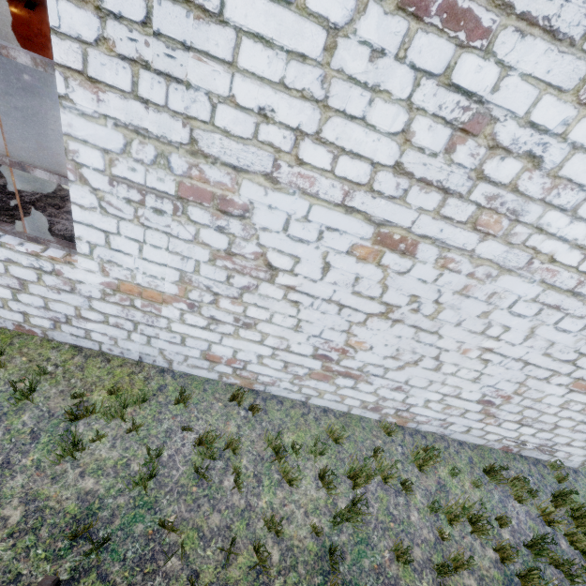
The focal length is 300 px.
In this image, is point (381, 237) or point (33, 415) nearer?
point (381, 237)

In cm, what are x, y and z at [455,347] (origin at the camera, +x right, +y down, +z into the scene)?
(243, 82, 451)

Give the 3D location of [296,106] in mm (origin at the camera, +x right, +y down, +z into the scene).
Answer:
(33, -1665, 2694)

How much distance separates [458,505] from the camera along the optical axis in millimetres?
5083

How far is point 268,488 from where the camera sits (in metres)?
4.32

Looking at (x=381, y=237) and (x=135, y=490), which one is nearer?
(x=381, y=237)

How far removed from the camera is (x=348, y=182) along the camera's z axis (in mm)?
3084

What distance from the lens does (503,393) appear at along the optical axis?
5.16m

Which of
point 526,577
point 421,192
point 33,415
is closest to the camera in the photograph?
point 421,192

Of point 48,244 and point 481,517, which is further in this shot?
point 481,517

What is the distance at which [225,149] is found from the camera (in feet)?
9.65

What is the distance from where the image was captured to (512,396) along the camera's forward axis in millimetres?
5196

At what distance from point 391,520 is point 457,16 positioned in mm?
6021

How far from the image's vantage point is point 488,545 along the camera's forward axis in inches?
189

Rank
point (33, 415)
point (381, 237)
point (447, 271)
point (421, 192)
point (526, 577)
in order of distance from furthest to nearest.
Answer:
point (526, 577) → point (33, 415) → point (447, 271) → point (381, 237) → point (421, 192)

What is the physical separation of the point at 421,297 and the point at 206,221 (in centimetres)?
286

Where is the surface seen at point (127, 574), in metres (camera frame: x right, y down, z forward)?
(-1.80, 3.06, 3.22)

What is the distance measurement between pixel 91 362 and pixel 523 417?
25.1 feet

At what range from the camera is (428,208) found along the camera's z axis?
10.6ft

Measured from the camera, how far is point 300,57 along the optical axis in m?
2.48

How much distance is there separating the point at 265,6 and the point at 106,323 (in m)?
4.36

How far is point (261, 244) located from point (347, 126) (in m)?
1.52

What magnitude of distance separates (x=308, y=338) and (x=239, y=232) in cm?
195
